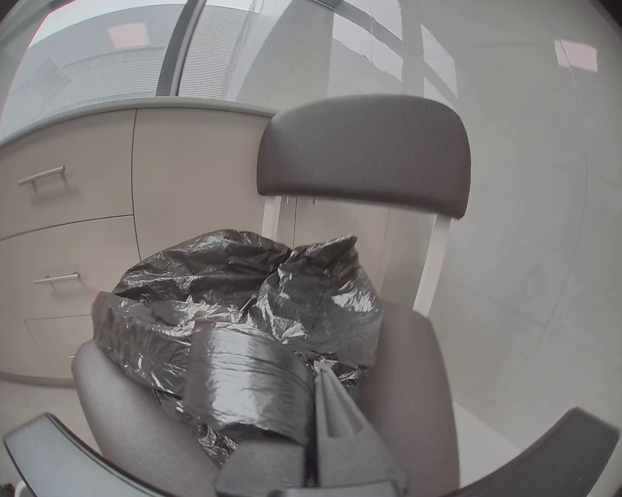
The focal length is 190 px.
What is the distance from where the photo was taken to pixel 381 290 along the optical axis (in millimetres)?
782

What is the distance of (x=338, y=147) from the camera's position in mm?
302

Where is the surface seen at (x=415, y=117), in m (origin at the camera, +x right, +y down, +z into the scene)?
(0.164, -0.208, 0.247)

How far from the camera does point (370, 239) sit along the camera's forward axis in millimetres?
654

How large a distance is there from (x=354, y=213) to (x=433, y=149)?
0.35 metres

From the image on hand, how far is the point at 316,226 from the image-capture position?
1.728 ft

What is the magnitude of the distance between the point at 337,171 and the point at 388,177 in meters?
0.08

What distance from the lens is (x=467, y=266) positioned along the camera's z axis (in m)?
0.48

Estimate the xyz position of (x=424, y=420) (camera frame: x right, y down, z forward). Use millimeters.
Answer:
(86, 125, 96)

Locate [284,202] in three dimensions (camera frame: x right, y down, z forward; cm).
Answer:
(-6.3, -11.1, 45.1)

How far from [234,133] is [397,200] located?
355 mm

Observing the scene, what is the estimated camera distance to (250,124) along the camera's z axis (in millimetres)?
373

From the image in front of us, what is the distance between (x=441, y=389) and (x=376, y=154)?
1.028 ft

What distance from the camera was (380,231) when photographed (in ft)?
2.19

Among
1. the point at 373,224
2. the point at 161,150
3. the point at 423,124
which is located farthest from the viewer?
the point at 373,224

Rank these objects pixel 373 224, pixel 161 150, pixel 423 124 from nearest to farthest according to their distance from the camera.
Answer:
pixel 423 124
pixel 161 150
pixel 373 224

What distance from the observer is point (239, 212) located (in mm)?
423

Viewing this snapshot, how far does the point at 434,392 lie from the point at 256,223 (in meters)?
0.45

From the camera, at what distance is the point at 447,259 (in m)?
0.54

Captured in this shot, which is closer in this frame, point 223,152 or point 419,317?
point 419,317

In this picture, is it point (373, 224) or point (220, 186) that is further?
point (373, 224)

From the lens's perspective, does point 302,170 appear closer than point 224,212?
Yes

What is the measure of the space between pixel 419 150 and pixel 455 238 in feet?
1.32
